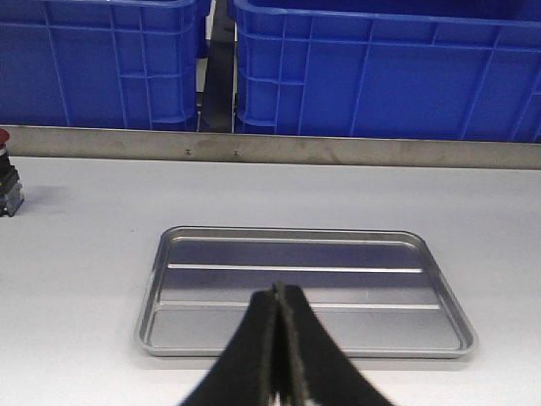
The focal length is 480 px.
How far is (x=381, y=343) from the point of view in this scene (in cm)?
34.7

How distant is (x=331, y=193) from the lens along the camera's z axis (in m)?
0.531

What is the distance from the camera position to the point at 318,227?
1.551 ft

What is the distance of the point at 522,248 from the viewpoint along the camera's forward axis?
46.3 cm

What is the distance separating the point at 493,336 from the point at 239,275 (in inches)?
7.84

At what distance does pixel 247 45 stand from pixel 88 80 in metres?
0.179

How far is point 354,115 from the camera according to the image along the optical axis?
56.7 centimetres

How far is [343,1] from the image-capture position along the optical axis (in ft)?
2.572

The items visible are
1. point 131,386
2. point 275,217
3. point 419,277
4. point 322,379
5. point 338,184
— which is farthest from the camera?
point 338,184

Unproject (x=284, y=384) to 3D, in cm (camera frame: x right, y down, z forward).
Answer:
(0.3, 3.5, 9.5)

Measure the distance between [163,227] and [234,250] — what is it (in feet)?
0.251

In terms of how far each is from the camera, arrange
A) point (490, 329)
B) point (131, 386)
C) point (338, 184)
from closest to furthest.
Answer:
point (131, 386) < point (490, 329) < point (338, 184)

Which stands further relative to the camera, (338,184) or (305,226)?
(338,184)

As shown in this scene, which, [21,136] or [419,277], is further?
[21,136]

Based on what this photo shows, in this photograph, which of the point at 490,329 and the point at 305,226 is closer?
the point at 490,329

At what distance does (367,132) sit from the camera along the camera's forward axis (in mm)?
584

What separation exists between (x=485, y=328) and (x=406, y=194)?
0.650 feet

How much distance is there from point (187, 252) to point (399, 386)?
203 mm

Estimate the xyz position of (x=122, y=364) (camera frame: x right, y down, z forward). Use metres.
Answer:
(-0.097, 0.106, 0.321)

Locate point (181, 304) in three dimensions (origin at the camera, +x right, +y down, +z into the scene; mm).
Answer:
(-68, 77, 368)

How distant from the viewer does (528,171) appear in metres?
0.604

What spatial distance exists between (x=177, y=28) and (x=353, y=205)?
26.0 cm

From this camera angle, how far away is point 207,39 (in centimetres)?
79.5
